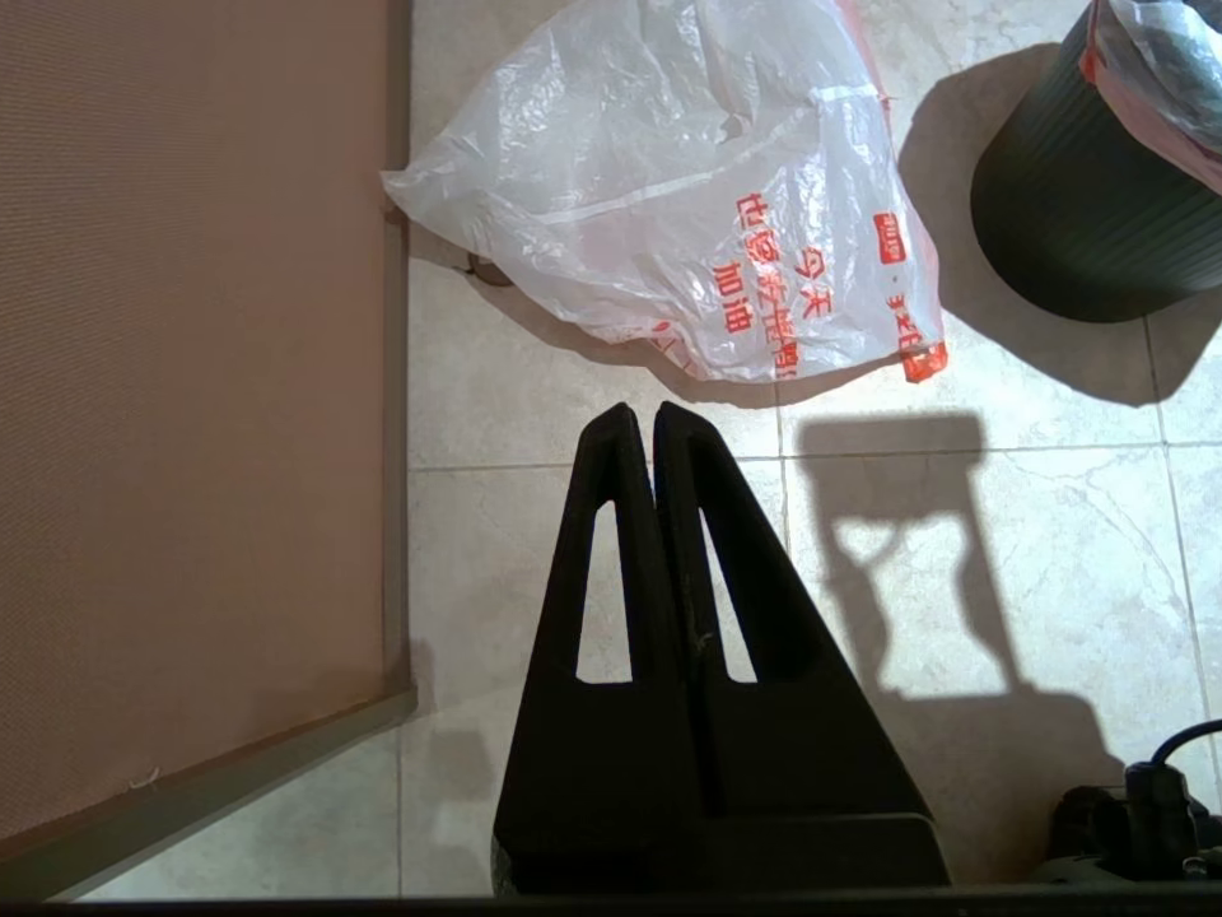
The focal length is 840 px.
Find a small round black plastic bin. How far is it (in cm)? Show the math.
Position in the image: (1094, 236)
Edges: (1011, 114), (1189, 296)
Apparent span = √((1189 − 1011)² + (296 − 114)²) = 255 px
Physical span ≈ 18.4 cm
Depth = focal length × physical span ÷ apparent span = 840 × 18.4 ÷ 255 = 60.6 cm
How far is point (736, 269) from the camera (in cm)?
57.8
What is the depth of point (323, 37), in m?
0.549
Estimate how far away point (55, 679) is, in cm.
29.3
